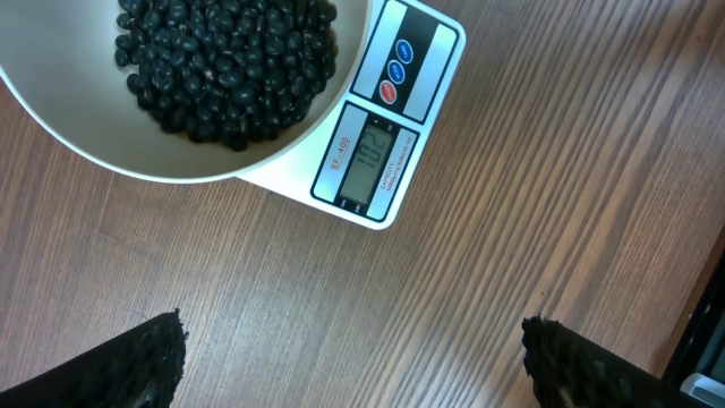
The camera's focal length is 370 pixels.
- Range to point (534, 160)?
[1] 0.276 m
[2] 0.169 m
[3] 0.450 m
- 1
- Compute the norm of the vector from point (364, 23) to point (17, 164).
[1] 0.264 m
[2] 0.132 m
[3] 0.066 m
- 1
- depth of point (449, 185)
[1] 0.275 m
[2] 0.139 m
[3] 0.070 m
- 1
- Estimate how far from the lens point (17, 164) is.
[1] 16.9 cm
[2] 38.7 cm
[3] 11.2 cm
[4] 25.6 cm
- 4
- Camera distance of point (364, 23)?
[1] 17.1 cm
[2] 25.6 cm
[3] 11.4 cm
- 1
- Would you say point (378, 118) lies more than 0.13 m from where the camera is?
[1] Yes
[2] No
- 1
